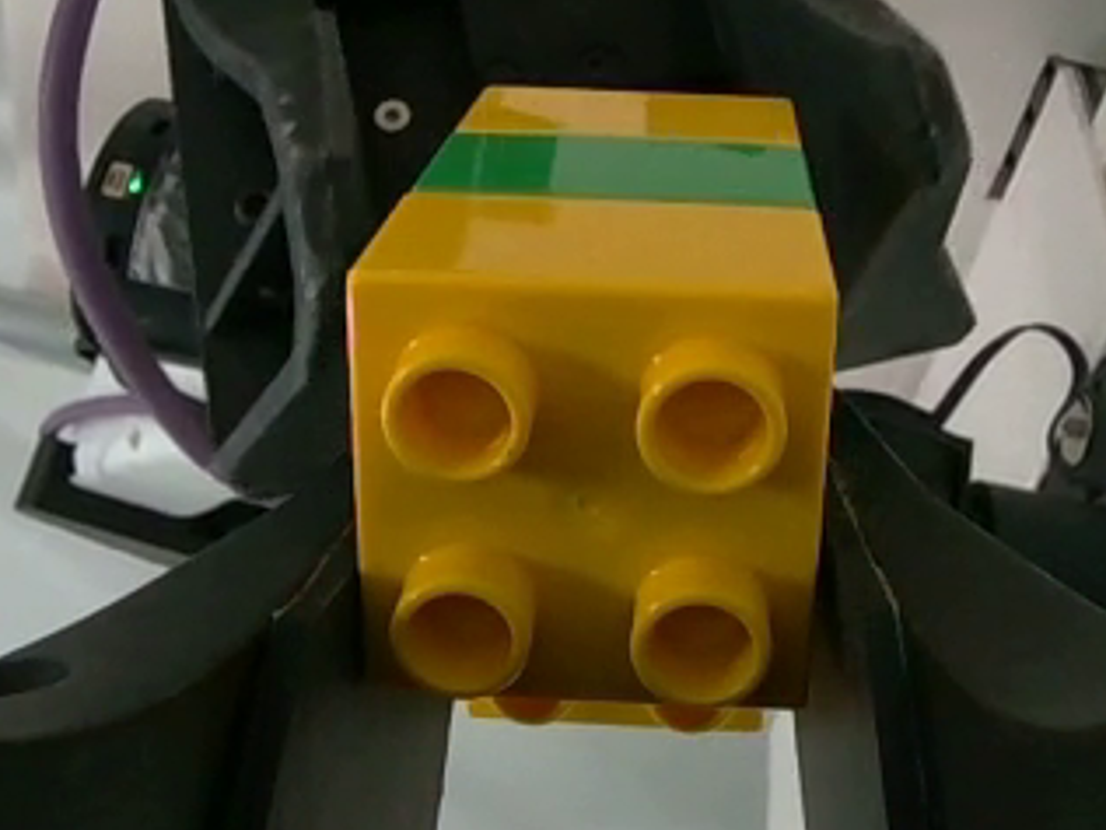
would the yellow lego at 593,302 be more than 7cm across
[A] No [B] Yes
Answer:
A
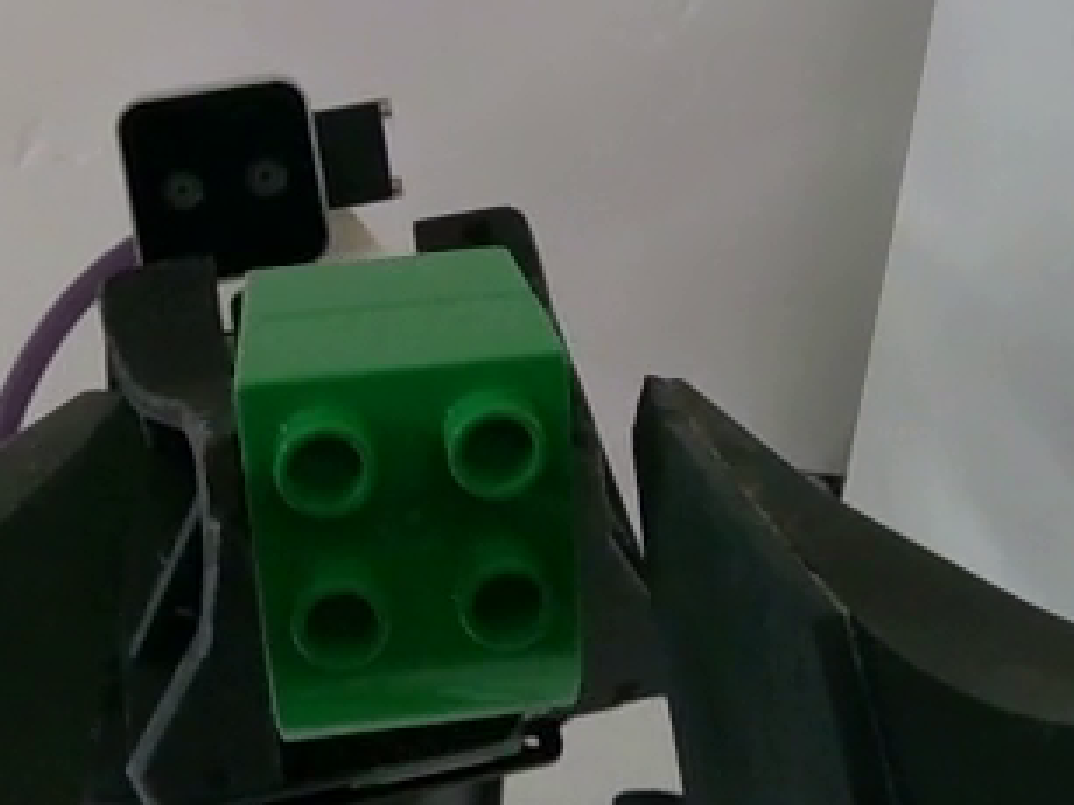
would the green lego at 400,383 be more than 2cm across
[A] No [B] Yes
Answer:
B
